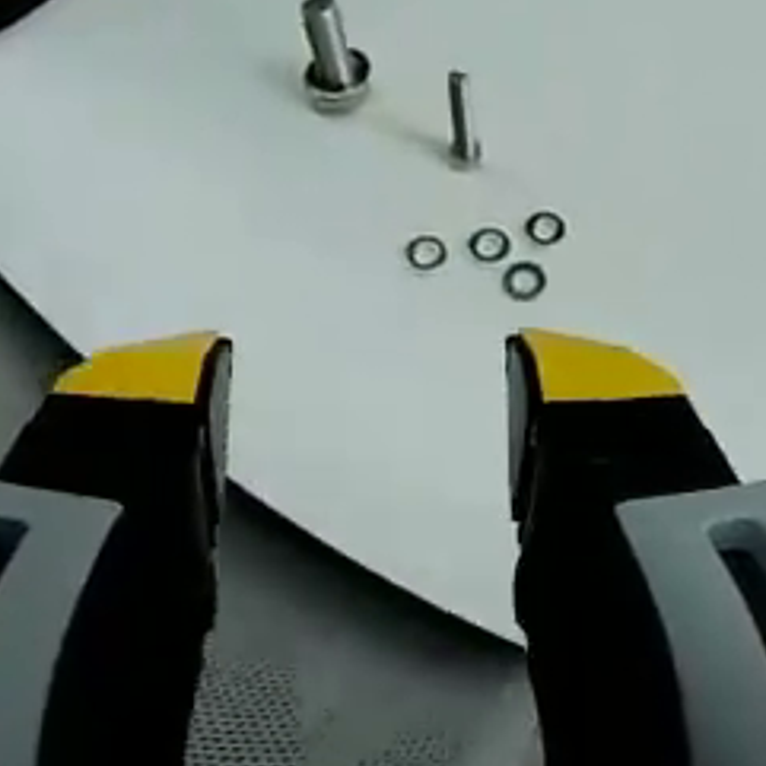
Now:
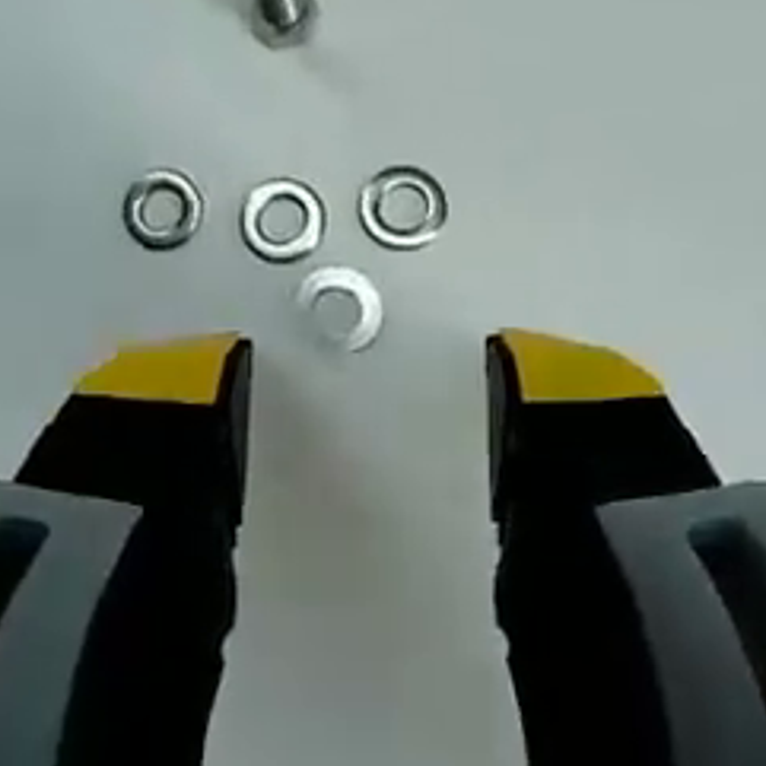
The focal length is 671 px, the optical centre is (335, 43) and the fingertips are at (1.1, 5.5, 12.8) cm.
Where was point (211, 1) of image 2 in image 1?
[421, 155]
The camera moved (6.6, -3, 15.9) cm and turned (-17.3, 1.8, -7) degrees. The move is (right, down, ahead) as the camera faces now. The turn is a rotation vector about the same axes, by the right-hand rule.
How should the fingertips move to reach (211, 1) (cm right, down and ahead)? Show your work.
In image 1: (421, 155)
Lens distortion: small
Corrected for the turn = (421, 155) rotated by (17.3, -1.8, 7) degrees = (397, -40)
Disparity in x = 397 − 211 = 186 px
Pixels from centre = 397 − 335 = 62 px
Depth = (focal length × move right − pixels from centre × move ahead) ÷ disparity = (671 × 6.6 − 62 × 15.9) ÷ 186 = (4428.6 − 985.8) ÷ 186 = 3442.8 ÷ 186 = 18.5 cm
Right of the camera = (x − centre x) × depth ÷ focal length = (211 − 335) × 18.5 ÷ 671 = -3.4 cm
Down from the camera = (y − centre y) × depth ÷ focal length = (1 − 43) × 18.5 ÷ 671 = -1.2 cm
From the fingertips = (right, down, depth) − fingertips = (-3.4, -1.2, 18.5) − (1.1, 5.5, 12.8) = (-4.5, -6.7, 5.7) cm
Between the fingers? no
